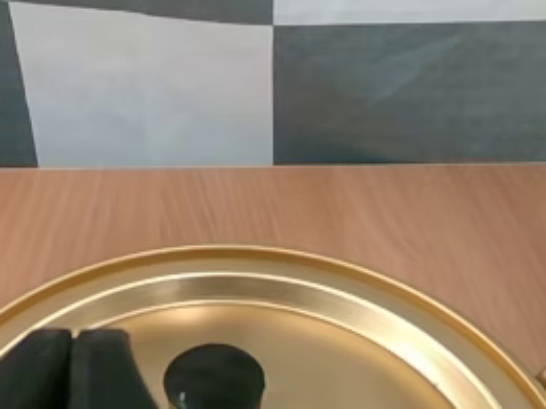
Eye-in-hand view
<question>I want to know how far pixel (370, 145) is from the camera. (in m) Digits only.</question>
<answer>0.469</answer>
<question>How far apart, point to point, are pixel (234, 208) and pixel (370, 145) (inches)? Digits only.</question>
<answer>3.7</answer>
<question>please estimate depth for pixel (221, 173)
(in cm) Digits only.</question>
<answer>45.6</answer>
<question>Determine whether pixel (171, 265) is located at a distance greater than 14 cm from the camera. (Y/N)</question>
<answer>Y</answer>
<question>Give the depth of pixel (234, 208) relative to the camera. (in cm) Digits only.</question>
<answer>42.7</answer>
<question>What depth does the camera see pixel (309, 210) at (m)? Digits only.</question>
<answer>0.427</answer>
